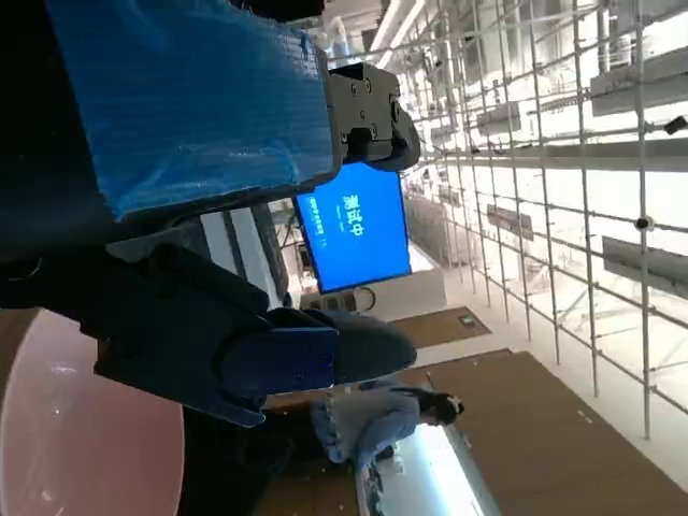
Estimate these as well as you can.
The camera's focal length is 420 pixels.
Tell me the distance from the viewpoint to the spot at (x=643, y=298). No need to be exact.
About 277 centimeters from the camera.
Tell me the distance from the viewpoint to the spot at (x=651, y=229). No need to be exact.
About 257 centimeters from the camera.
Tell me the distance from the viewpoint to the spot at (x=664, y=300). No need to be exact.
About 267 centimeters from the camera.
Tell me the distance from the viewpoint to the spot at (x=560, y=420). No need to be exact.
About 275 centimeters from the camera.
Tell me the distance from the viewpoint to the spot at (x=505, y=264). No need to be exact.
About 466 centimeters from the camera.
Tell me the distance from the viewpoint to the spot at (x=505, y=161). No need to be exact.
About 415 centimeters from the camera.
